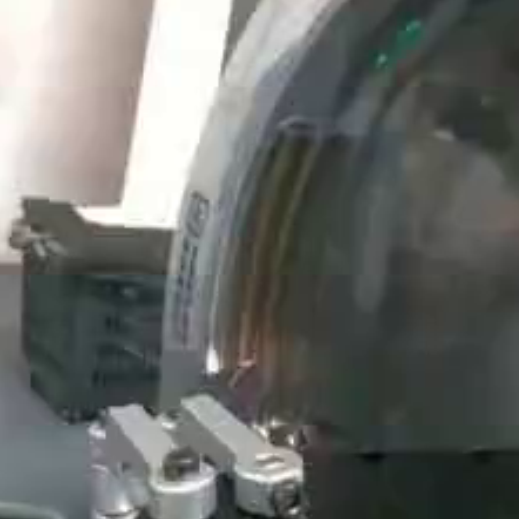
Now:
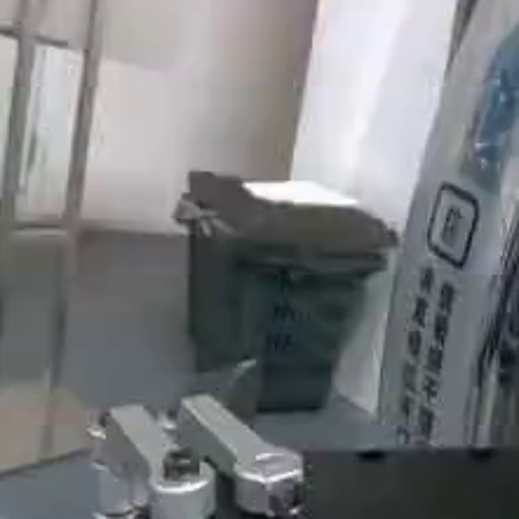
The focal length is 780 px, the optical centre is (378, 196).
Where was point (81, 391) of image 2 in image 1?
out of view
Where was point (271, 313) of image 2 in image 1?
[103, 326]
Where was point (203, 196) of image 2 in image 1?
[37, 220]
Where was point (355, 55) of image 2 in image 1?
[184, 87]
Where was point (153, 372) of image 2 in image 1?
out of view
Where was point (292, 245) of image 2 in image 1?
[125, 262]
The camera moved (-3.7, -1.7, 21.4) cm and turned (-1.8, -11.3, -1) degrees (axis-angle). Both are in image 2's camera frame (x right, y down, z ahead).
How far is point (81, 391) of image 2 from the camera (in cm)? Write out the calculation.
Match in image 1: out of view, so can't triangulate
Estimated depth ≈ 162.3 cm
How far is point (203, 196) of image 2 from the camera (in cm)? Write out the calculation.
Match in image 1: (37, 220)
Lens distortion: small
Without the rotation = (37, 220) rotated by (1.8, 11.3, 1) degrees = (208, 190)
Shift in y = 190 − 196 = -6 px, too small to triangulate
Estimated depth ≈ 182.8 cm
